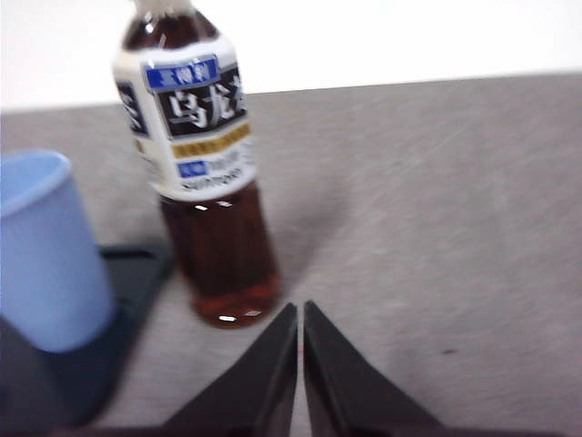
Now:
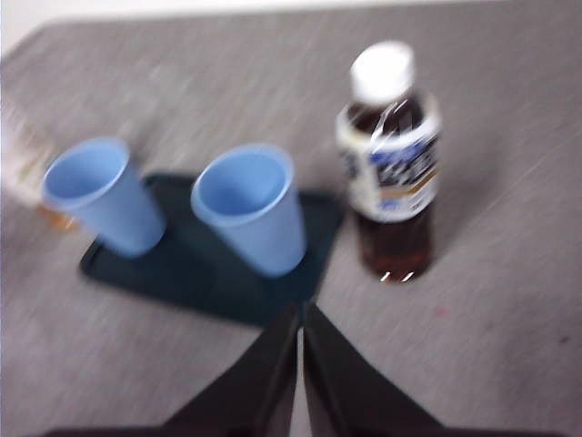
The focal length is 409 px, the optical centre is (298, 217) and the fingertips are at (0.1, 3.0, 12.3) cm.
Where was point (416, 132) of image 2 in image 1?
[206, 46]
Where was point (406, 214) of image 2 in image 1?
[220, 189]
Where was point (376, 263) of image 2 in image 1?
[208, 307]
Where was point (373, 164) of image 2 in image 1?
[153, 88]
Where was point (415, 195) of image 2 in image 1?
[224, 154]
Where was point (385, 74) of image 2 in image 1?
out of view
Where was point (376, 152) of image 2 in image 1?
[153, 65]
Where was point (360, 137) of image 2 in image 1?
[133, 53]
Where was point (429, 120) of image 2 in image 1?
[223, 40]
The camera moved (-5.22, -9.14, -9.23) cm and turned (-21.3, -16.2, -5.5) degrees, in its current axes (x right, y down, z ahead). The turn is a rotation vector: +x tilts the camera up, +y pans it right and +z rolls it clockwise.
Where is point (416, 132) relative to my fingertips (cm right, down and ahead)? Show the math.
Same point in image 1: (206, 46)
Lens distortion: small
Without the rotation = (206, 46) rotated by (21.3, 16.2, 5.5) degrees = (345, -176)
Disparity in y = -176 - 132 = -308 px
Pixels from centre = -176 - 217 = -393 px
Depth = (focal length × move down - pixels from centre × move ahead) / disparity = (409 × (-9.14) - (-393) × (-9.23)) / (-308) = (-3738.26 - 3627.39) / (-308) = -7365.65 / (-308) = 23.9 cm
Right of the camera = (x - centre x) × depth / focal length = (416 - 298) × 23.9 / 409 = 6.9 cm
Down from the camera = (y - centre y) × depth / focal length = (132 - 217) × 23.9 / 409 = -5.0 cm
Offset = (right, down, depth) - fingertips = (6.9, -5.0, 23.9) - (0.1, 3.0, 12.3) = (6.8, -8.0, 11.6) cm
Between the fingers? no
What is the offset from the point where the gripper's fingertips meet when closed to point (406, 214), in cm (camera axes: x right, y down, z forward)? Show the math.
Same point in image 1: (220, 189)
Lens distortion: small
Without the rotation = (220, 189) rotated by (21.3, 16.2, 5.5) degrees = (347, 23)
Disparity in y = 23 - 214 = -191 px
Pixels from centre = 23 - 217 = -194 px
Depth = (focal length × move down - pixels from centre × move ahead) / disparity = (409 × (-9.14) - (-194) × (-9.23)) / (-191) = (-3738.26 - 1790.62) / (-191) = -5528.88 / (-191) = 28.9 cm
Right of the camera = (x - centre x) × depth / focal length = (406 - 298) × 28.9 / 409 = 7.6 cm
Down from the camera = (y - centre y) × depth / focal length = (214 - 217) × 28.9 / 409 = -0.2 cm
Offset = (right, down, depth) - fingertips = (7.6, -0.2, 28.9) - (0.1, 3.0, 12.3) = (7.5, -3.2, 16.6) cm
Between the fingers? no
